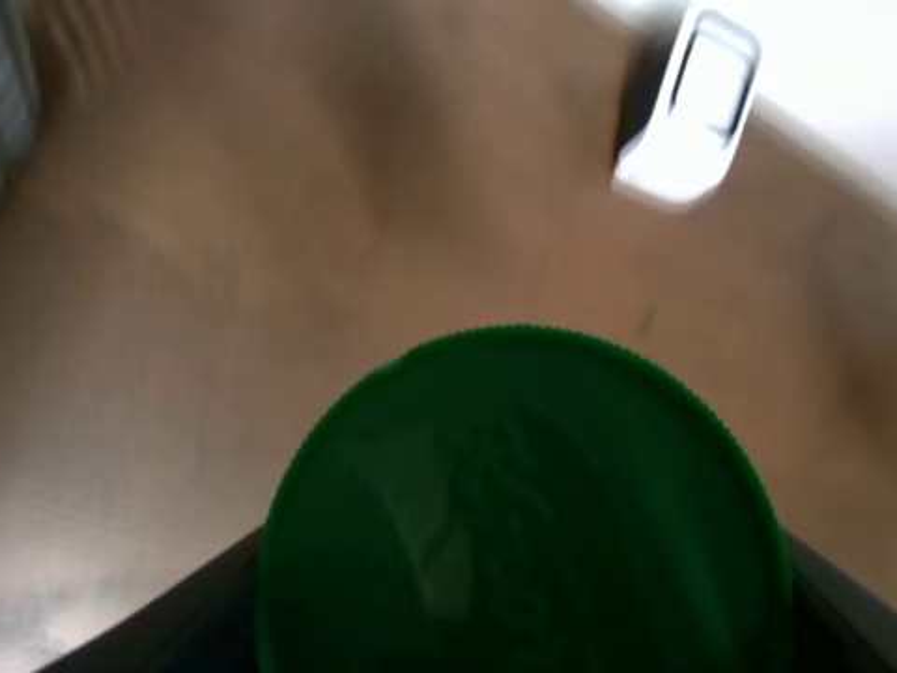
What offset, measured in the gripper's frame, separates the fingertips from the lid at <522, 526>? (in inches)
Move 0.1 inches right, 0.7 inches up and 0.5 inches back.
